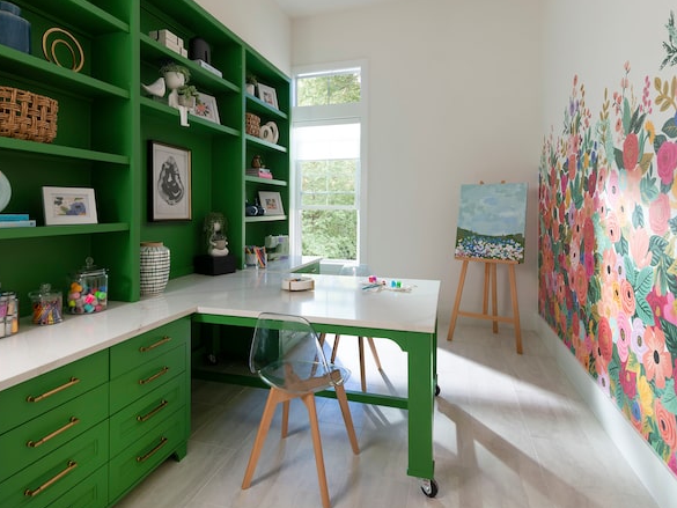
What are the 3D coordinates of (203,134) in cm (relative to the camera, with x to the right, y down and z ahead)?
(-102, -91, 298)

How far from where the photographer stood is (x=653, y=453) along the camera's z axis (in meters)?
1.79

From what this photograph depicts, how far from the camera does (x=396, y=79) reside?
13.7 ft

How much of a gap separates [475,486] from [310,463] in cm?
74

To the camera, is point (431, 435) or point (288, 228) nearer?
point (431, 435)

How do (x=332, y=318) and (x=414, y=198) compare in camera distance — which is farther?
(x=414, y=198)

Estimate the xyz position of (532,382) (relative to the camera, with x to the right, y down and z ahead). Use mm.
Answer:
(1369, 892, 2941)

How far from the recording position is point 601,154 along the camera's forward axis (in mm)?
2342

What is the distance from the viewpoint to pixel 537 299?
397 cm

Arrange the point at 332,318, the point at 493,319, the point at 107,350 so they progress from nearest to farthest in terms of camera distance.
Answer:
the point at 107,350, the point at 332,318, the point at 493,319

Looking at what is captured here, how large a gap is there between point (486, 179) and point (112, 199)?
132 inches

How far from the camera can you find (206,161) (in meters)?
3.06

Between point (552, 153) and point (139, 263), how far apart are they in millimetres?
3257

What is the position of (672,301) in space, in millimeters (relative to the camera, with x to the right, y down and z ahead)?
(1286, 176, 1590)

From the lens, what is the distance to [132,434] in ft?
5.40

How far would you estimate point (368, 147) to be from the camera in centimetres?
430

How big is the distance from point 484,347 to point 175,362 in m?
2.70

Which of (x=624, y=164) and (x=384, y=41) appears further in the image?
(x=384, y=41)

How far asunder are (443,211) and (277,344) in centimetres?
269

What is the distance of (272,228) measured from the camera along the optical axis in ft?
13.5

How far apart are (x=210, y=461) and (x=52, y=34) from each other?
210cm

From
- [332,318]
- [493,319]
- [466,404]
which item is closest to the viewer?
[332,318]

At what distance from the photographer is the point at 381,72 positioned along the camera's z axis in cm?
421
